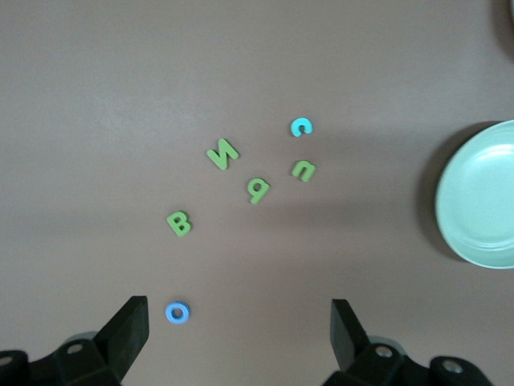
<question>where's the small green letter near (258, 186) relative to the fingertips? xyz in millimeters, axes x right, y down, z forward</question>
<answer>(9, -75, 250)</answer>
